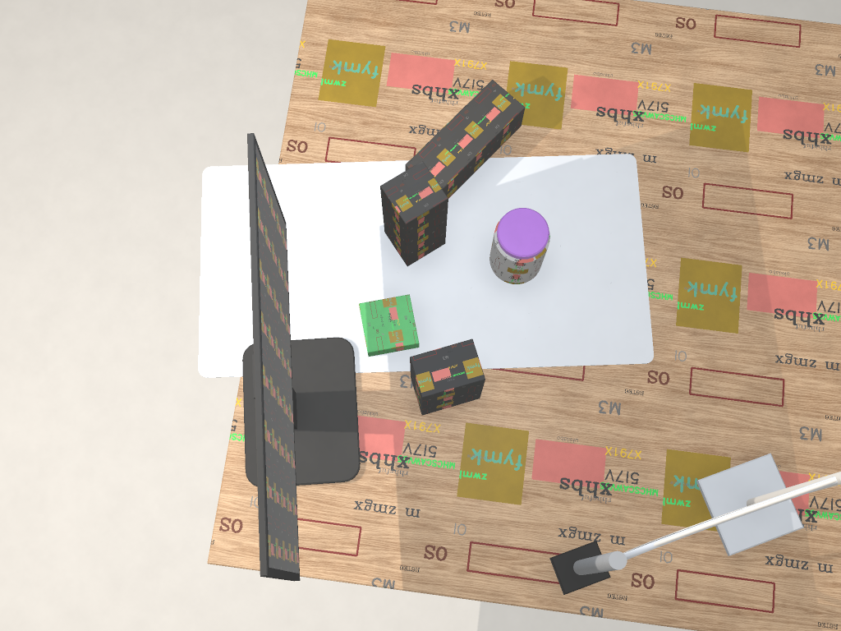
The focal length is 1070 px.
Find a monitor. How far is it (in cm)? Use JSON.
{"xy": [312, 390], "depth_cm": 161.5}
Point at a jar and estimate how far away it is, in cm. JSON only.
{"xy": [519, 246], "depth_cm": 154.1}
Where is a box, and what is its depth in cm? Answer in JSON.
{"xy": [388, 325], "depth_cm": 162.1}
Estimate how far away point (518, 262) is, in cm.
155.6
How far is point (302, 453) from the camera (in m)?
1.591
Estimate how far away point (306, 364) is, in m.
1.626
